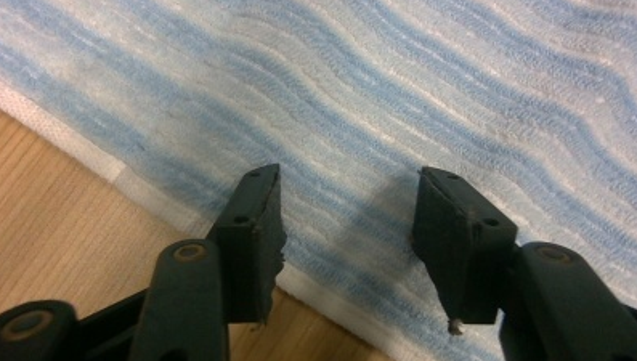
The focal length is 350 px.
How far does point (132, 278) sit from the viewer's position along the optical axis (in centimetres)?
11.2

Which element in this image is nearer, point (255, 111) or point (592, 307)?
point (592, 307)

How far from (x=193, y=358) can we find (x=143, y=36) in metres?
0.11

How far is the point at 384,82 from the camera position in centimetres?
12.1

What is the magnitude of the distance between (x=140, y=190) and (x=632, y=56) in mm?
177

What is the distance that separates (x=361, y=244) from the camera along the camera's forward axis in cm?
11.7

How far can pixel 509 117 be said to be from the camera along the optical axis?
12.1 centimetres

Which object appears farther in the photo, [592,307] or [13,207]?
[13,207]

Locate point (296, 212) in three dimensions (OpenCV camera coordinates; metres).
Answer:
(-0.008, 0.011, 0.116)

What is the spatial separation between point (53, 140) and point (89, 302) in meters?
0.05

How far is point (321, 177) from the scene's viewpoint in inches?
4.63

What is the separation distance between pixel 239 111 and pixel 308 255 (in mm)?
54

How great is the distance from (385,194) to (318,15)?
0.218 ft

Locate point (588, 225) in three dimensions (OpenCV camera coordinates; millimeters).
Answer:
(94, 16, 120)

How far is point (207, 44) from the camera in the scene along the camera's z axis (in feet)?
0.39

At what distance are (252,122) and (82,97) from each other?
58 millimetres

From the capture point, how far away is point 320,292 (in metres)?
0.11

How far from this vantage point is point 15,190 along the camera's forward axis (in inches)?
4.44

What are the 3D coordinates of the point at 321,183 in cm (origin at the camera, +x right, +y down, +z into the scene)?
(0.1, 0.1, 11.8)

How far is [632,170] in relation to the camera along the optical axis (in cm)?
12.2
